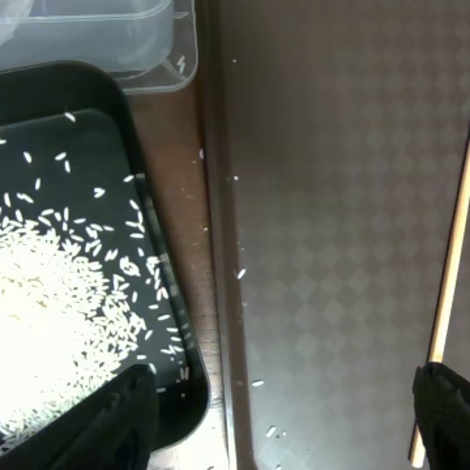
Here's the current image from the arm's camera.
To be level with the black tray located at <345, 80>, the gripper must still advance 8 inches.
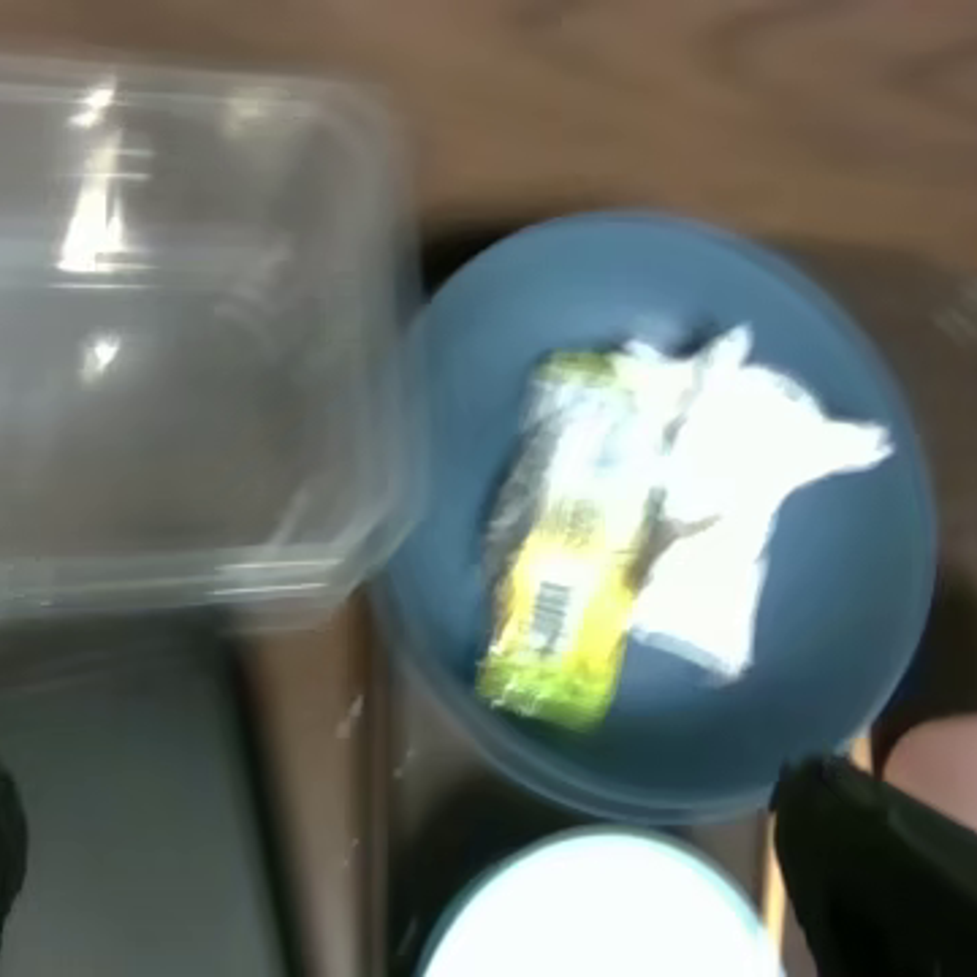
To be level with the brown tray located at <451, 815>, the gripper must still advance 6 inches.
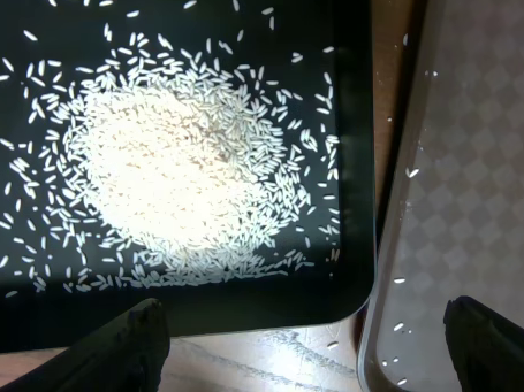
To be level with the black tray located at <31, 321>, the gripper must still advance 3 inches.
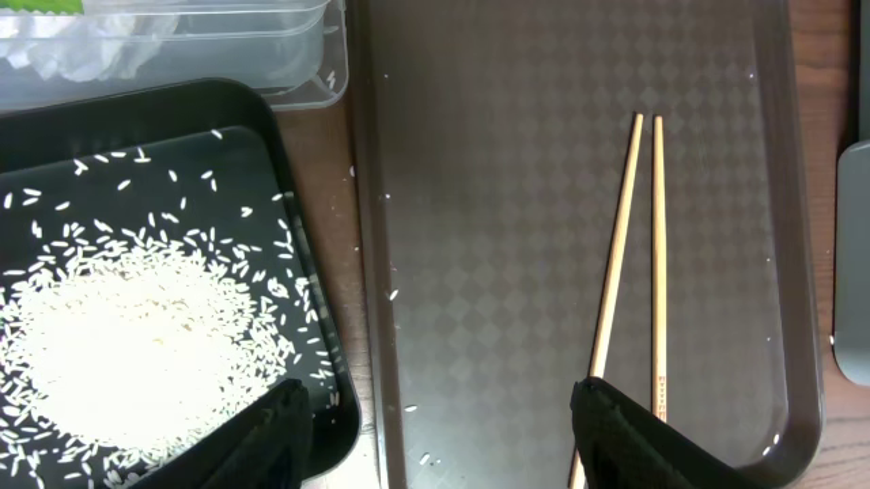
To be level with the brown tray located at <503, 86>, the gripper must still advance 8 inches.
